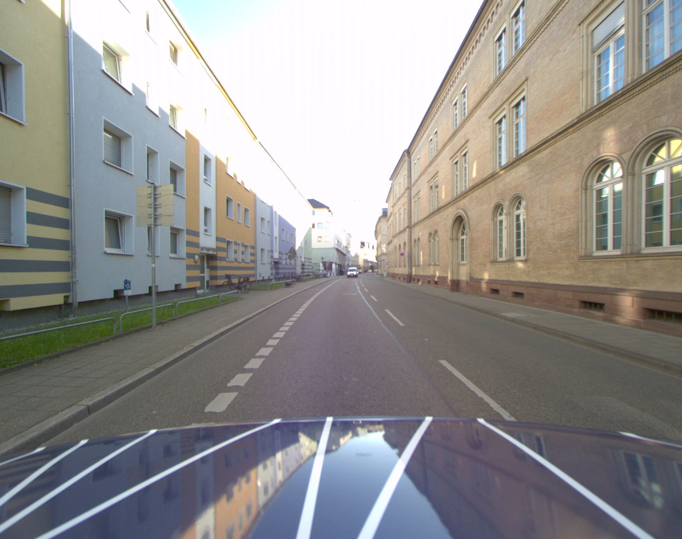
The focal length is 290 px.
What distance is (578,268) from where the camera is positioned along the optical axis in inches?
361

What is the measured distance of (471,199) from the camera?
16639mm

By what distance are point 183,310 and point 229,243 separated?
9805 millimetres

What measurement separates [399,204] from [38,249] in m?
34.6

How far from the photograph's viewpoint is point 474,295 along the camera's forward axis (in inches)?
631

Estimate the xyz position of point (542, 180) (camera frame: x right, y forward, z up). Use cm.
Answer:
(717, 1076, 317)

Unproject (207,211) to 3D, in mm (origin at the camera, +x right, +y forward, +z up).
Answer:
(-7405, 15928, 3221)

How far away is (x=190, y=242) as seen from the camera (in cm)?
1366

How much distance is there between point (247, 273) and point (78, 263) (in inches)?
551

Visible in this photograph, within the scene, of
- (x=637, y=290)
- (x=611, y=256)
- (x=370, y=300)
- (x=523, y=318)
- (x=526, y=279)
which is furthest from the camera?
(x=370, y=300)

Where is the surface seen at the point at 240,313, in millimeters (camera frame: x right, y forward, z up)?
(-3641, 10442, -1582)

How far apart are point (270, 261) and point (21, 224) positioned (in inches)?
853

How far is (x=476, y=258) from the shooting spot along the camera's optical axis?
16129 millimetres

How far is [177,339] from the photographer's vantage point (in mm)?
6570

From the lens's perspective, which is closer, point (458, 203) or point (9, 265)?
point (9, 265)

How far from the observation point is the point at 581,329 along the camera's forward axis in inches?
312

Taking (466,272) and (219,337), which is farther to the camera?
(466,272)

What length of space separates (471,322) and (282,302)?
8.42 metres

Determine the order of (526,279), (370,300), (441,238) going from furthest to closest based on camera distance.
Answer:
1. (441,238)
2. (370,300)
3. (526,279)

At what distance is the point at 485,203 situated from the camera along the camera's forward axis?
49.2 feet

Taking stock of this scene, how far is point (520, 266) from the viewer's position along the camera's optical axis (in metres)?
12.1

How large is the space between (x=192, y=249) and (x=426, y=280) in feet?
61.2

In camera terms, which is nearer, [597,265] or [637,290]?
[637,290]
